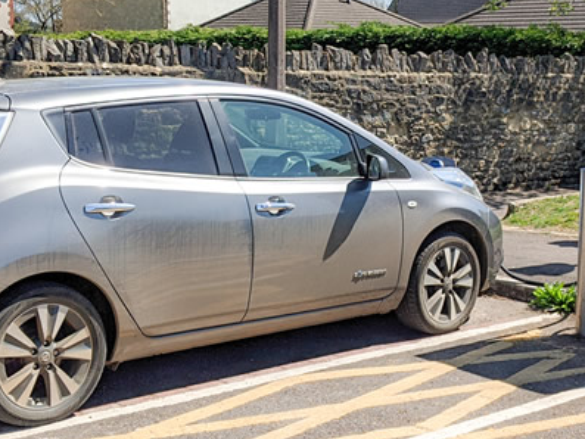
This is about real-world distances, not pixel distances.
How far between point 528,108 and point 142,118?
1119cm

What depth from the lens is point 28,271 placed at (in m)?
4.99

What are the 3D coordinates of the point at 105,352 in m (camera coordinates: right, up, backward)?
(-0.99, -0.70, -5.36)

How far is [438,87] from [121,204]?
32.6 ft

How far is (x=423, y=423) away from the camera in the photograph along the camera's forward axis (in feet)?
17.2

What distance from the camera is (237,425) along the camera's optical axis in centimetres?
523

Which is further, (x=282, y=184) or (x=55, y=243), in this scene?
(x=282, y=184)

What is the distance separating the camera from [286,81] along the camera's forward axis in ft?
42.4

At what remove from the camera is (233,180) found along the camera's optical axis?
584 centimetres

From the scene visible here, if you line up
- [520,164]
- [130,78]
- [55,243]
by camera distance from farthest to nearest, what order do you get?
[520,164] > [130,78] > [55,243]

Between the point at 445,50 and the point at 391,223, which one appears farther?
the point at 445,50

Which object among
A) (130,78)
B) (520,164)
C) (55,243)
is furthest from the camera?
(520,164)

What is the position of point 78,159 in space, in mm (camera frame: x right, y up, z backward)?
(-1128, 316, -5318)

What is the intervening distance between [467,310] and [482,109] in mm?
8533

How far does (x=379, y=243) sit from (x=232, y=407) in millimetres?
1557

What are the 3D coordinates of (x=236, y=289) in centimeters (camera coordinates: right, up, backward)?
(-32, -40, -578)

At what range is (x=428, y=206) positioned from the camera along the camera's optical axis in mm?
6714

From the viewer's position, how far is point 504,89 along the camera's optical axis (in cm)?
1541

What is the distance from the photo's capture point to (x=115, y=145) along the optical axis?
18.0 ft

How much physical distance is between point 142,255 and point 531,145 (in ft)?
38.0

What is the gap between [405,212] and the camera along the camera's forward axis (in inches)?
259

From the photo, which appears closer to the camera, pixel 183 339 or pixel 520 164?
pixel 183 339

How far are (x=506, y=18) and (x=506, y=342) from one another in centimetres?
2127
